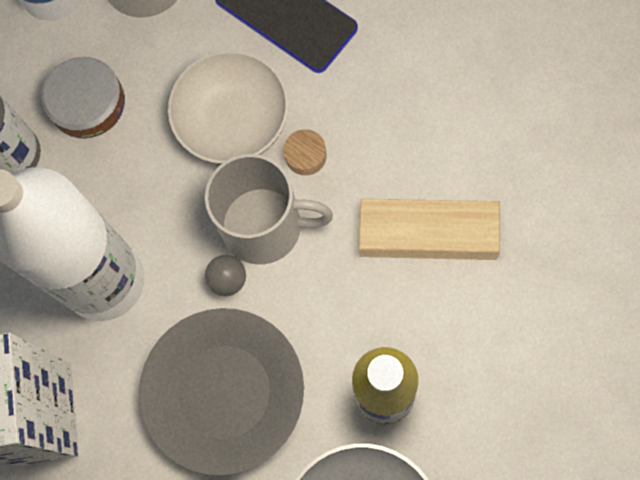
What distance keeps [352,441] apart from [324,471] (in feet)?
0.17

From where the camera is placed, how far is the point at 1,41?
1.17m

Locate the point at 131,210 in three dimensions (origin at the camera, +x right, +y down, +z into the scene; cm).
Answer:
(-20.2, -3.2, 110.4)

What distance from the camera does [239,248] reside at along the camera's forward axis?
1.03m

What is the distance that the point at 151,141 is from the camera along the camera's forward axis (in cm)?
112.4

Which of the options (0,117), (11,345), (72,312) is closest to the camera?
(11,345)

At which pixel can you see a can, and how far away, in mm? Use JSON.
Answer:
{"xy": [83, 97], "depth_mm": 1104}

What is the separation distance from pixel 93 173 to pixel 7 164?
0.09 m

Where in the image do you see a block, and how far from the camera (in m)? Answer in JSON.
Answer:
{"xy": [429, 229], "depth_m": 1.044}

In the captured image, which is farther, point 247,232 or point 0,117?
point 247,232

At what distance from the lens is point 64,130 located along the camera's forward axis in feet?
3.65

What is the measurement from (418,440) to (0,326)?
0.45 metres

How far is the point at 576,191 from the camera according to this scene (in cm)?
108.1

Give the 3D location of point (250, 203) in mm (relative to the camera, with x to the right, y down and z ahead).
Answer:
(-74, -39, 1094)

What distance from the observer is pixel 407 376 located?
912 millimetres

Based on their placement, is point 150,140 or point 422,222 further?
point 150,140

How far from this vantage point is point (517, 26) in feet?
3.72

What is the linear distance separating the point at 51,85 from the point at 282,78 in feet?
0.82

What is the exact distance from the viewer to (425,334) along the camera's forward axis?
3.446ft
